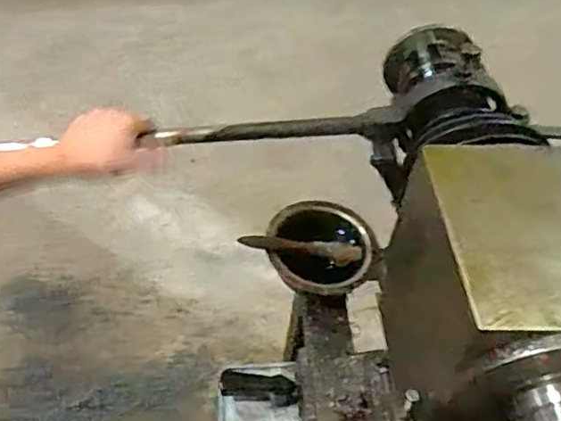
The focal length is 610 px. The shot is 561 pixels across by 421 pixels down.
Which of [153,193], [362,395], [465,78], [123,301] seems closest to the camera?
[465,78]

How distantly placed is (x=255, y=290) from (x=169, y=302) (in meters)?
0.224

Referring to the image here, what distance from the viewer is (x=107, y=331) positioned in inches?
59.37

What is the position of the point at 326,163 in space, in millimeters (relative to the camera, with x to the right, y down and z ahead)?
(141, -145, 1884)

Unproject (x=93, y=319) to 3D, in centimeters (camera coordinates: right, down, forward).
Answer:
(-47.2, 27.4, 152.8)

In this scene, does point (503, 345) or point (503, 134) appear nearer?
point (503, 345)

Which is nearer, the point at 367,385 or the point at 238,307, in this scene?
the point at 367,385

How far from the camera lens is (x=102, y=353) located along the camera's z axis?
4.800 ft

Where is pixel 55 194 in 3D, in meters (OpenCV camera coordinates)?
(-0.627, -0.044, 1.670)

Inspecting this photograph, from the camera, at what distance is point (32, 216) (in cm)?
163.0

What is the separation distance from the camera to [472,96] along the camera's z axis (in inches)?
24.31

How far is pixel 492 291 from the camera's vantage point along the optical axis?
1.376ft

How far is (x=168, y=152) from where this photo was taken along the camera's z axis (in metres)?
1.765

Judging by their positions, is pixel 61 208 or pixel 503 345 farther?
pixel 61 208

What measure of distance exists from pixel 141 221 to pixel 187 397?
1.743ft

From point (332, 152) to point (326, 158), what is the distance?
2.5 centimetres

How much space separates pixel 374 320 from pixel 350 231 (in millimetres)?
111

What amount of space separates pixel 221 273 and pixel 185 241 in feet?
0.499

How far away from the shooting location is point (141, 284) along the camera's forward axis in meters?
1.597

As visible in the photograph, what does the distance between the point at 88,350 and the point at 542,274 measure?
1.255 metres

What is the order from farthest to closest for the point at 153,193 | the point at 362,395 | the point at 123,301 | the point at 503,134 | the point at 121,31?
the point at 121,31, the point at 153,193, the point at 123,301, the point at 362,395, the point at 503,134

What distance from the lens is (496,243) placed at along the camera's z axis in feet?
1.460

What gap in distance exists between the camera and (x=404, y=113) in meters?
0.635
